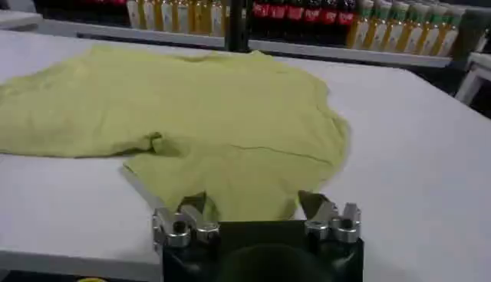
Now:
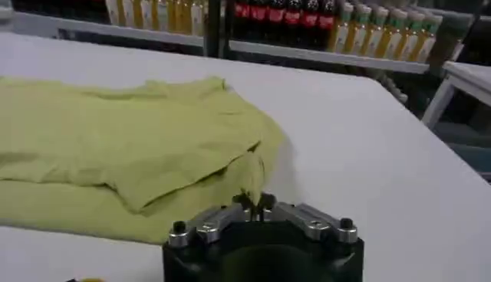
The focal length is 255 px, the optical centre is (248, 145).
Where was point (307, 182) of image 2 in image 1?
[374, 163]
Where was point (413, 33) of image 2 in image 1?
[435, 26]
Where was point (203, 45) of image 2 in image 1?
[224, 45]
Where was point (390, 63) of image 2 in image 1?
[409, 58]
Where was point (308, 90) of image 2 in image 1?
[346, 80]
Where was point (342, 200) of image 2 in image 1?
[415, 179]
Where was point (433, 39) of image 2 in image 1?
[455, 32]
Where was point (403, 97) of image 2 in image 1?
hidden
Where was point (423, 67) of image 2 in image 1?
[444, 61]
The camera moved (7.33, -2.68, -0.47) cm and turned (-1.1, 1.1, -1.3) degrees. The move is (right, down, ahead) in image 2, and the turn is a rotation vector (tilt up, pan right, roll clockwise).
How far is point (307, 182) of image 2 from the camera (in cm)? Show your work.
Match in image 1: (374, 163)
Lens distortion: small
Corrected for the turn = (374, 163) rotated by (1.1, -1.1, 1.3) degrees = (367, 161)
Parallax in x = 367 - 307 = 60 px
Pixels from centre = 367 - 248 = 119 px
Depth = (focal length × move right - pixels from centre × move ahead) / parallax = (255 × 7.33 - 119 × (-0.47)) / 60 = (1869.15 - (-55.93)) / 60 = 1925.08 / 60 = 32.1 cm
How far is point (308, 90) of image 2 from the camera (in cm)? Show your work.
Match in image 1: (346, 80)
Lens distortion: small
Corrected for the turn = (346, 80) rotated by (1.1, -1.1, 1.3) degrees = (342, 77)
Parallax in x = 342 - 308 = 34 px
Pixels from centre = 342 - 248 = 94 px
Depth = (focal length × move right - pixels from centre × move ahead) / parallax = (255 × 7.33 - 94 × (-0.47)) / 34 = (1869.15 - (-44.18)) / 34 = 1913.33 / 34 = 56.3 cm
